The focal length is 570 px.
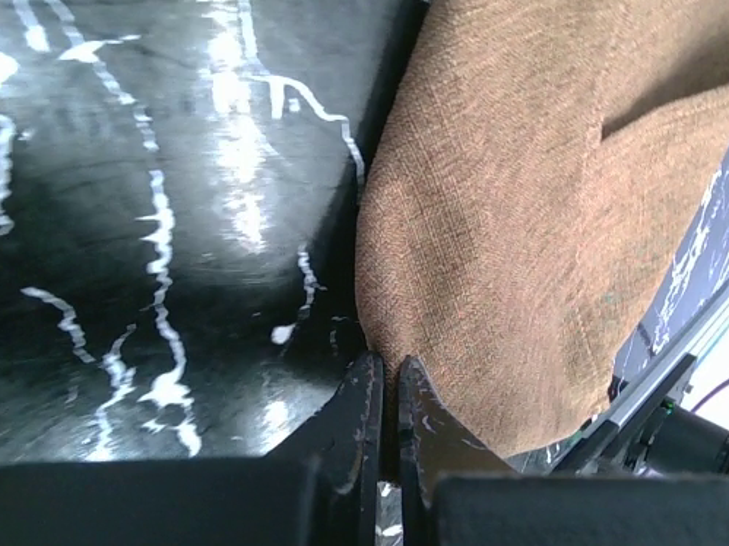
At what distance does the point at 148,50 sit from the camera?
3.94 inches

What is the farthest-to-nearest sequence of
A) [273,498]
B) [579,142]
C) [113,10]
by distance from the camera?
1. [579,142]
2. [113,10]
3. [273,498]

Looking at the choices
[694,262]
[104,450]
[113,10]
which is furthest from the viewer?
[694,262]

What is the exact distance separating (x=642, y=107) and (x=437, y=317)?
158mm

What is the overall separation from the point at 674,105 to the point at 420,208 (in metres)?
0.169

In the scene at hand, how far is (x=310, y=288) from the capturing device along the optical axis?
14.7cm

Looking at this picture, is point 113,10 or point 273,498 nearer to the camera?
point 273,498

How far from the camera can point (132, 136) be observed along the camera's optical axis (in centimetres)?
10.3

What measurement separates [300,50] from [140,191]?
4.4cm

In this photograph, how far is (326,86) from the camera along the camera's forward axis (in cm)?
12.9

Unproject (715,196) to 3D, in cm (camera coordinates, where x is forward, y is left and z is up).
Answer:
(40.6, -26.1, 5.7)

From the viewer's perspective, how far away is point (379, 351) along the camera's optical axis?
0.151 meters

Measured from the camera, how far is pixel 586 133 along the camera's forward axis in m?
0.214

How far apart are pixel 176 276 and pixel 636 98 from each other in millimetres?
211

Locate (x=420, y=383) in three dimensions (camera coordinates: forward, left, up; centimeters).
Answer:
(12.4, -1.2, -2.4)

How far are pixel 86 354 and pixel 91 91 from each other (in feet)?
0.159

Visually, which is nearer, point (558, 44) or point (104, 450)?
point (104, 450)

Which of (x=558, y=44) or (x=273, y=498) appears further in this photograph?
(x=558, y=44)

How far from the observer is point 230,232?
125 mm

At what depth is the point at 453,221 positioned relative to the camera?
0.159 m

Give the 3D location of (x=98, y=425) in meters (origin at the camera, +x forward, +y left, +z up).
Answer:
(0.118, 0.054, -0.031)

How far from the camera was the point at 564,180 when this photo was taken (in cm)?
21.3
